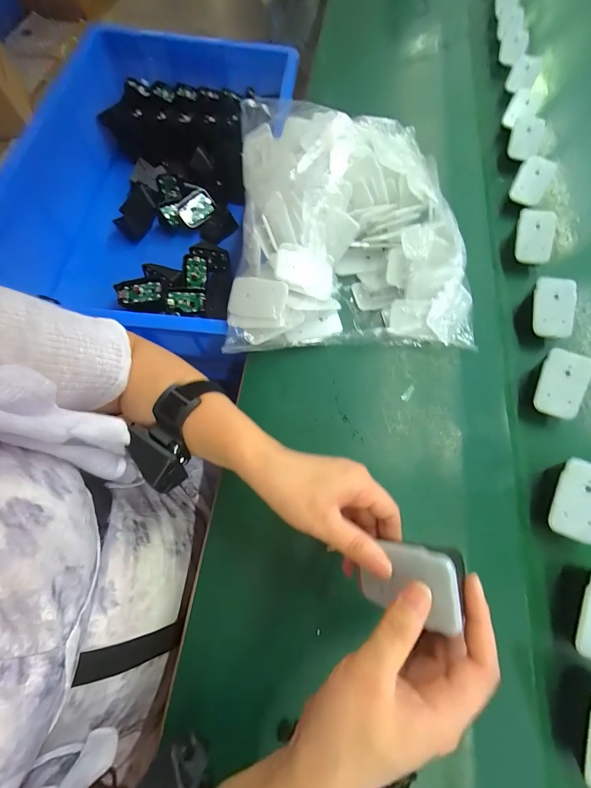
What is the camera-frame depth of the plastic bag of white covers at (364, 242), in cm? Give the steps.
Opposite edges: (301, 100), (301, 347)
Actual span across the view ≈ 31.1 cm
Span in pixels = 347 - 100 = 247 px
Focal length ≈ 310 px
Distance = focal length · actual span / span in pixels = 310 · 31.1 / 247 = 39.0 cm
